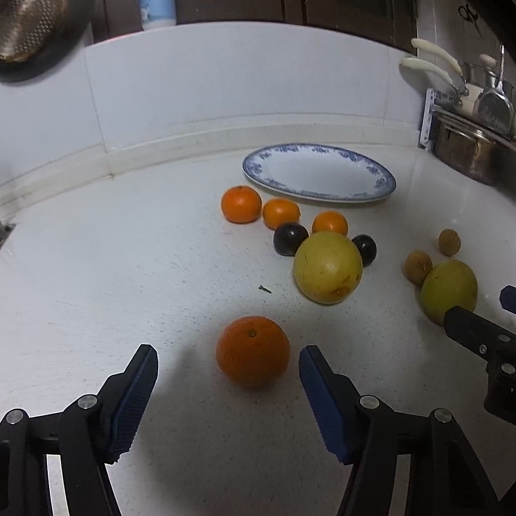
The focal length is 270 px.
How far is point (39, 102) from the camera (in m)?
0.29
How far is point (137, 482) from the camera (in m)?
0.10
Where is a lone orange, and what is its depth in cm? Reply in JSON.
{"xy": [254, 350], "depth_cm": 12.7}
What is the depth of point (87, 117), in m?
0.34
